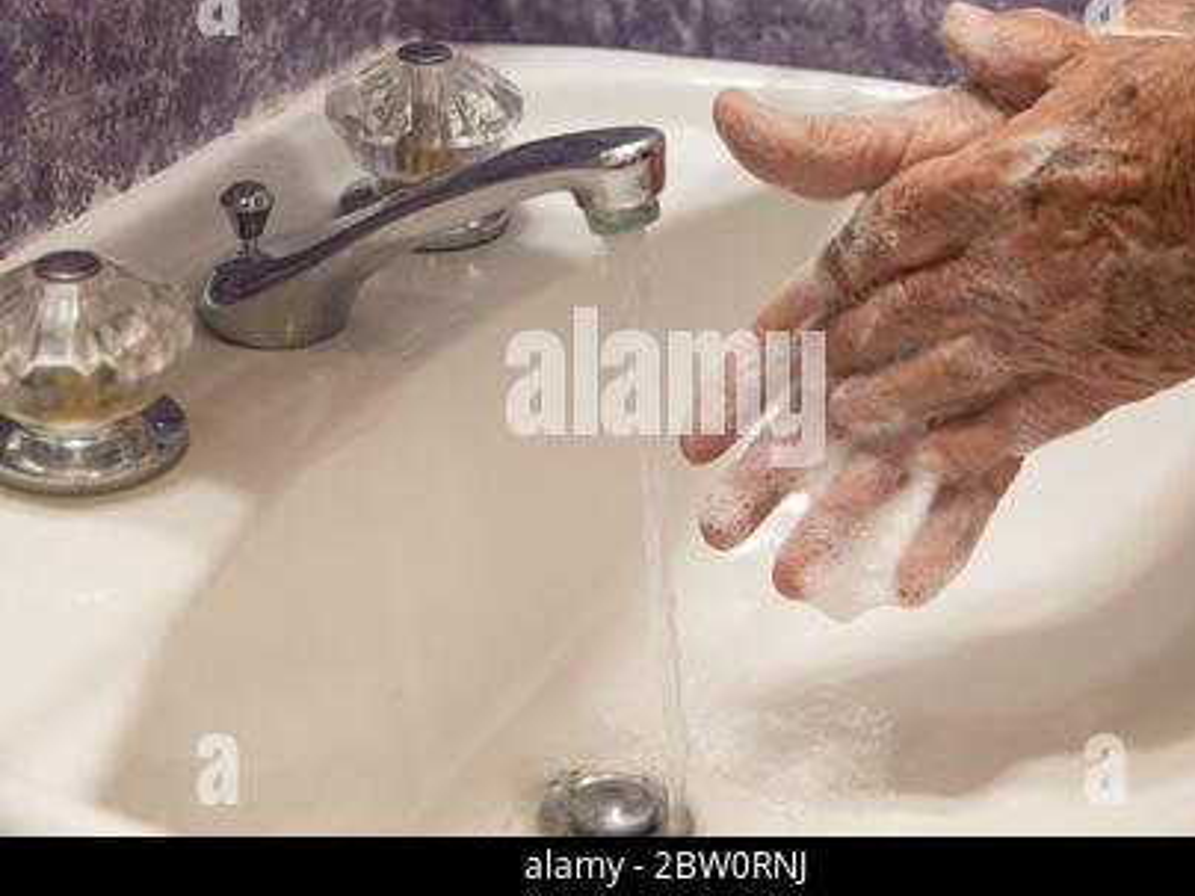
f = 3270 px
<question>From end to end, how long is the metal drain cover near (604, 805) (metres)? Roughly is fine.</question>
<answer>0.04 meters</answer>
<question>Do you know how wide the cold water knob near (424, 125) is?
A. 0.06 meters
B. 0.10 meters</question>
<answer>A</answer>
<question>Estimate depth: the cold water knob near (424, 125).
A. 1.01 meters
B. 0.56 meters</question>
<answer>A</answer>
